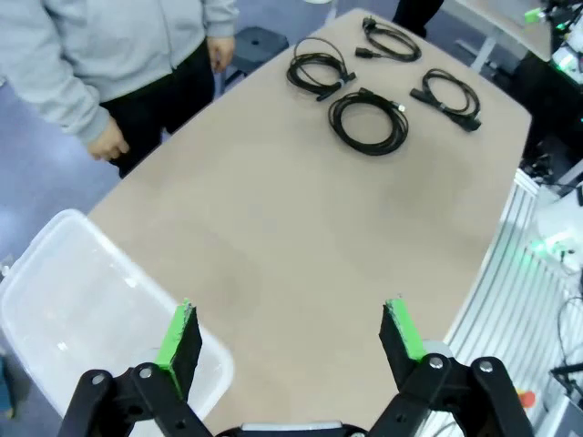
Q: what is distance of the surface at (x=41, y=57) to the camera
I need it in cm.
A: 39.1 centimetres
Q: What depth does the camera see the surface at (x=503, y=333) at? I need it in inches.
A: 24.3 inches
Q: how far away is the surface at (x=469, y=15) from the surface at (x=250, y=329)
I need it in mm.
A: 3307 millimetres
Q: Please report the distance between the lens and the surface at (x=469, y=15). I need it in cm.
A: 232.1 centimetres
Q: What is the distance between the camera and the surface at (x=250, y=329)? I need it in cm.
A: 45.9 centimetres
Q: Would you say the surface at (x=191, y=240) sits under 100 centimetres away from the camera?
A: yes
